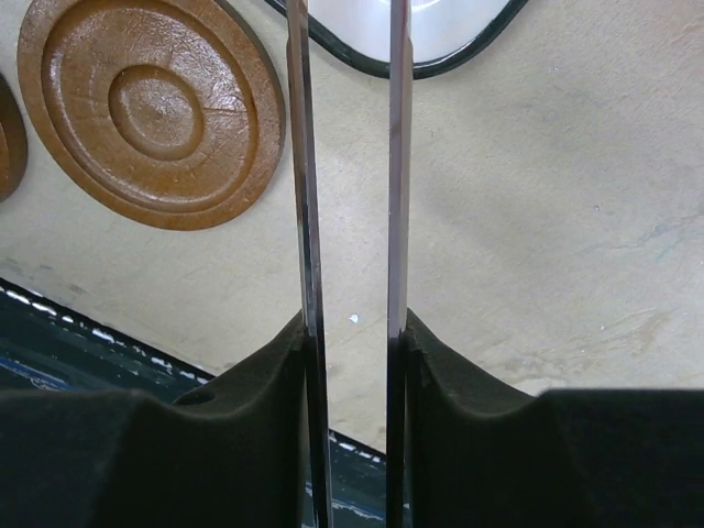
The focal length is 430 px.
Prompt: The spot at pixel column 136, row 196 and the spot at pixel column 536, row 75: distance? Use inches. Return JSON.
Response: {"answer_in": 7.4}

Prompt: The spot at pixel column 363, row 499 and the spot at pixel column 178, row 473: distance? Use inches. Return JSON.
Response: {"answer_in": 14.1}

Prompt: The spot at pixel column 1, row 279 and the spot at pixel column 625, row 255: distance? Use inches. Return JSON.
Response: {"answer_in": 13.7}

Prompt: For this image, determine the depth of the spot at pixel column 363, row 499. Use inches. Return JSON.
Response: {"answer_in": 13.9}

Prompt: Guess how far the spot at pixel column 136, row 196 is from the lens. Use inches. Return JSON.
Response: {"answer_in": 8.0}

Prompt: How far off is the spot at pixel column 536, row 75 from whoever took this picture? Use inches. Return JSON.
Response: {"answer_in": 7.0}

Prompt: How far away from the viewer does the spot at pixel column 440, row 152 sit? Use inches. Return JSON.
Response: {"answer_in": 7.8}

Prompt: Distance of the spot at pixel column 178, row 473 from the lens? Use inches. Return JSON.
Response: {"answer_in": 1.5}

